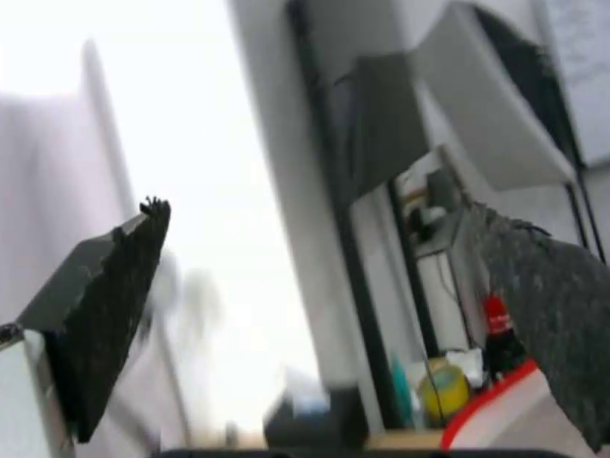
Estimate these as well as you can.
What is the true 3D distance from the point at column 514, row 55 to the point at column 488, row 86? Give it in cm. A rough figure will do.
Around 16 cm.
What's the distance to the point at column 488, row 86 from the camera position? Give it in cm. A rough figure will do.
Close to 140 cm.
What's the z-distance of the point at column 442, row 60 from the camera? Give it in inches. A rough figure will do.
Roughly 59 in from the viewpoint.
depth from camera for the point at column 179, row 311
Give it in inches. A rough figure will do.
Approximately 42 in.
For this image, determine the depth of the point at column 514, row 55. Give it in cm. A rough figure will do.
It's roughly 143 cm from the lens.
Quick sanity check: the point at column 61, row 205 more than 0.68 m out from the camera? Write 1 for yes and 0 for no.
1
